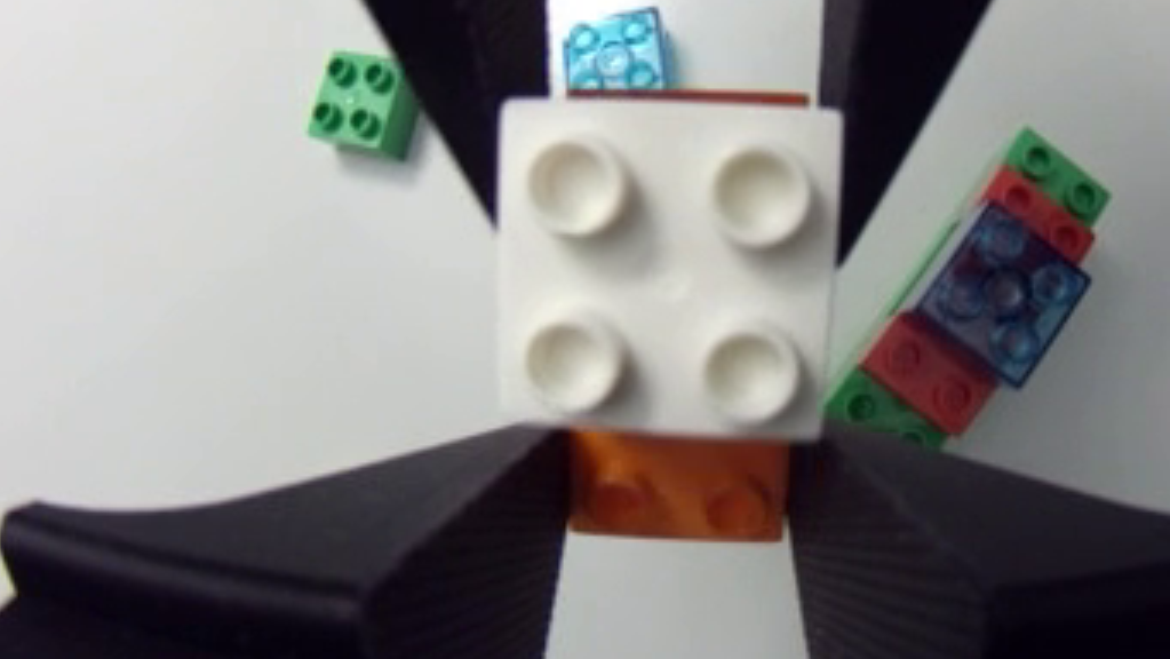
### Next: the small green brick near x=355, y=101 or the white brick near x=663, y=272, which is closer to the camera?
the white brick

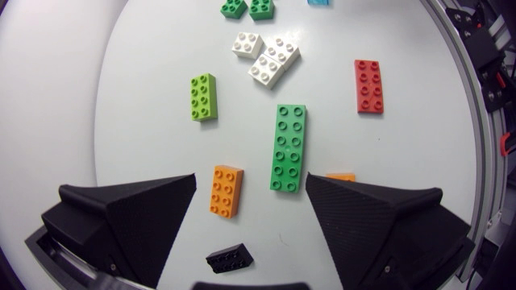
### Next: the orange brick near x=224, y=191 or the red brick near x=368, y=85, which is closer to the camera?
the red brick

